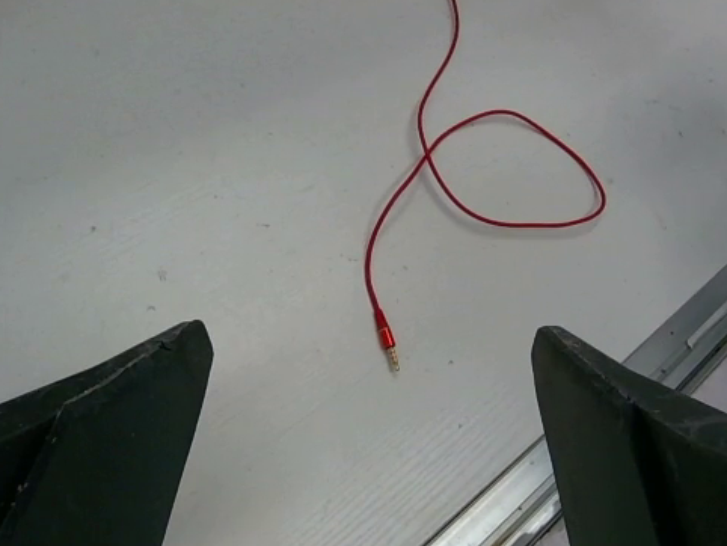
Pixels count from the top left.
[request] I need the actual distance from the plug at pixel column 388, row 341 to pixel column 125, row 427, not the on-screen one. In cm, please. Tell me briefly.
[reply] Looks like 25.0 cm.
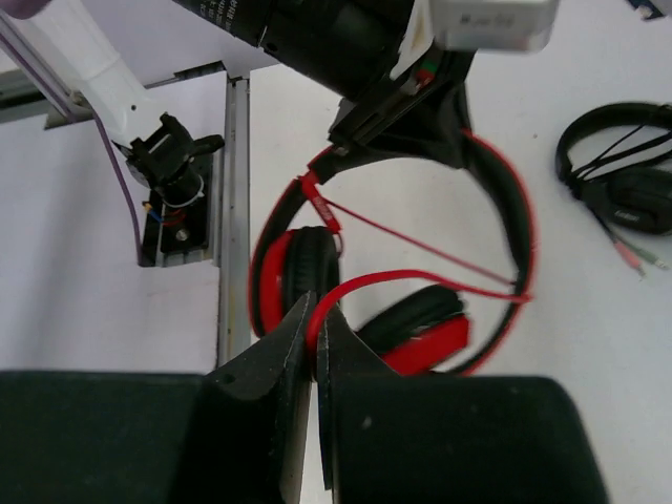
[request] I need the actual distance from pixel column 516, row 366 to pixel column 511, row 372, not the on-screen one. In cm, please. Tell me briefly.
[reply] Looks like 0.7 cm.
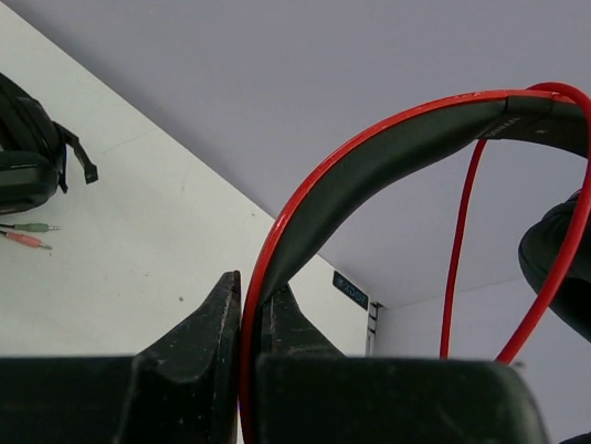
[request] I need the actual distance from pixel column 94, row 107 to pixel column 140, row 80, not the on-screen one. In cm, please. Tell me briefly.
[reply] Looks like 7.3 cm.
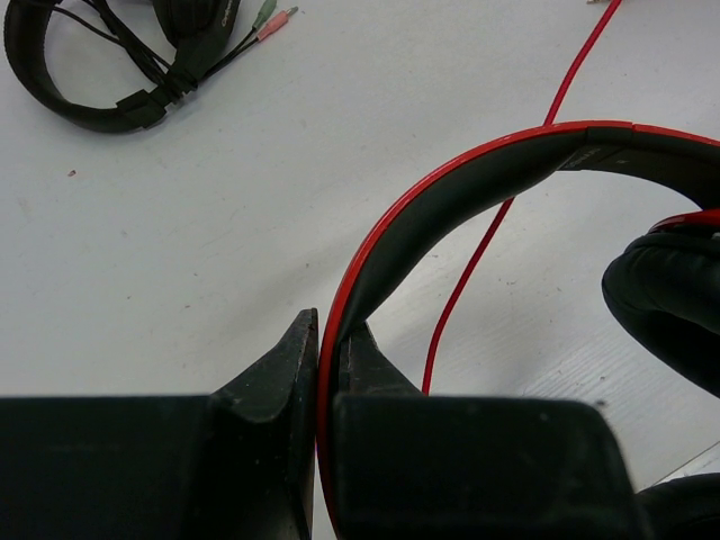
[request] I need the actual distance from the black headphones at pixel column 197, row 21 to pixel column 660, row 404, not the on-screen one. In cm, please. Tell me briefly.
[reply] Looks like 42.5 cm.
